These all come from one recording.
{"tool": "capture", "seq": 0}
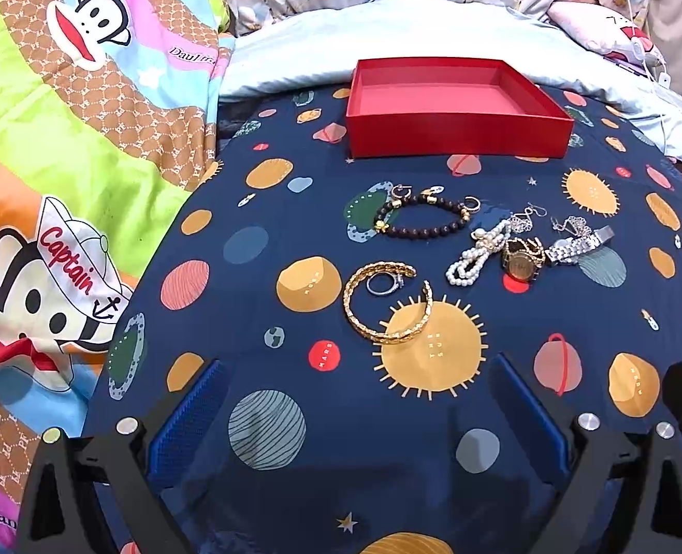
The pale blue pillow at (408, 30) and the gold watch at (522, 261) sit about 74 cm from each other.
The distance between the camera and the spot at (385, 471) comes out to 14 cm.
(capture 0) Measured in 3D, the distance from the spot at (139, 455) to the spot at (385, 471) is 12 cm.
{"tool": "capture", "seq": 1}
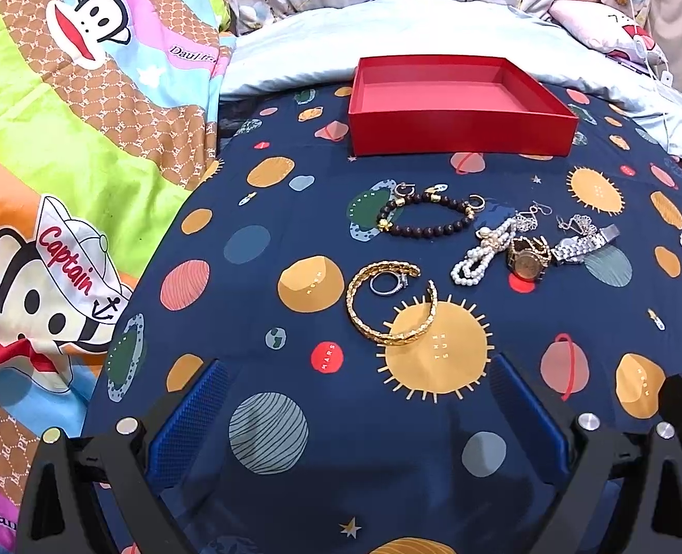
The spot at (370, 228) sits 24 cm from the camera.
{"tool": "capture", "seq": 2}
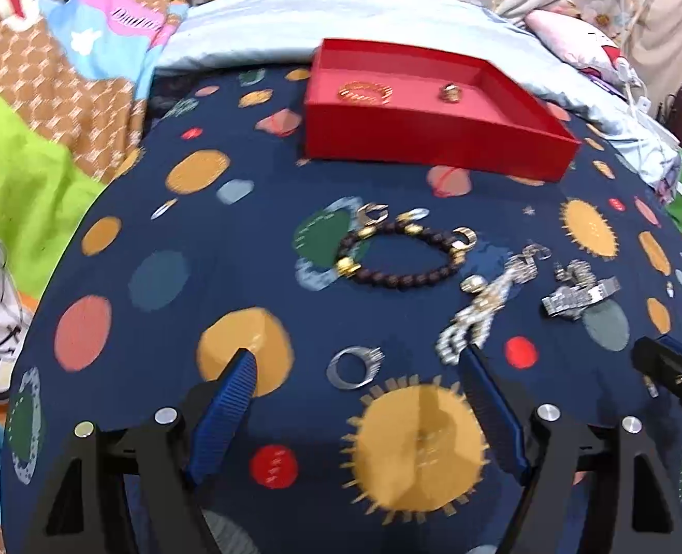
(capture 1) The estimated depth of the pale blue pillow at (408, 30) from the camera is 58 cm.
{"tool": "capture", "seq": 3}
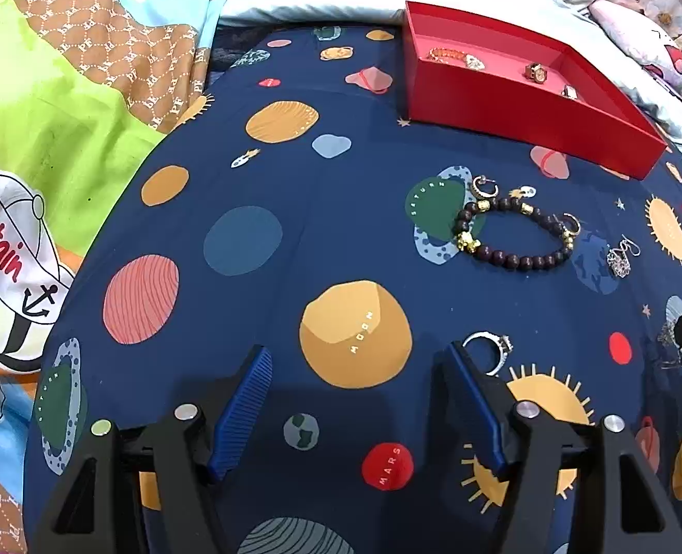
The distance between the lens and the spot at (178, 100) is 25 cm.
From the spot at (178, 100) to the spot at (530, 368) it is 36 cm.
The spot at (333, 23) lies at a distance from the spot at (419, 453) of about 47 cm.
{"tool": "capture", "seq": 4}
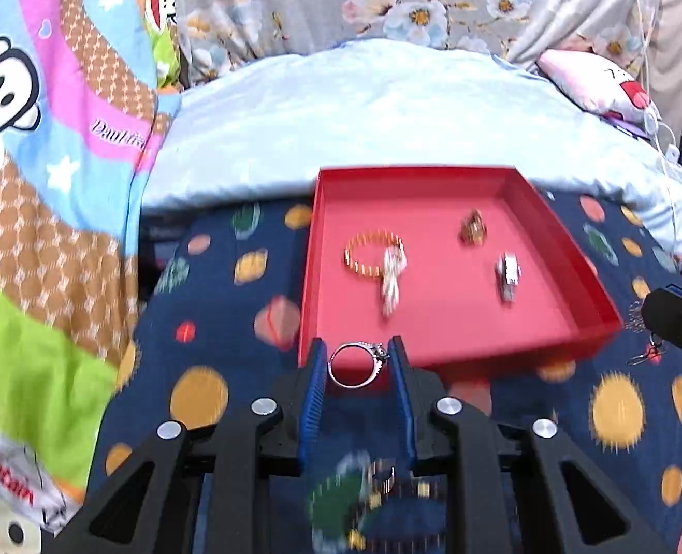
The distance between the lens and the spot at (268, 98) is 60 cm.
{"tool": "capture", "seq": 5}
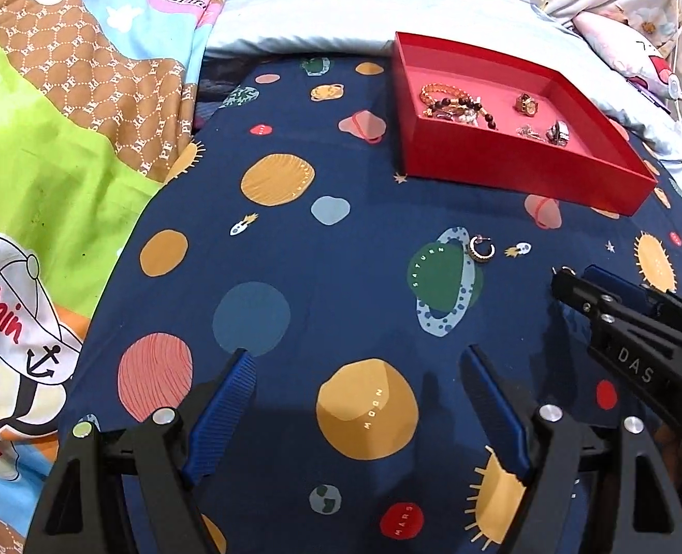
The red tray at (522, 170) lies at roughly 19 cm from the camera.
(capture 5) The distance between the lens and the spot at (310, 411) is 13 cm.
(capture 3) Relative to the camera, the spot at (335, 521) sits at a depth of 9 cm.
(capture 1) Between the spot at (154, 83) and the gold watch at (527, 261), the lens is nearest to the gold watch at (527, 261).
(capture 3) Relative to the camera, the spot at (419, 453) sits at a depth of 11 cm.
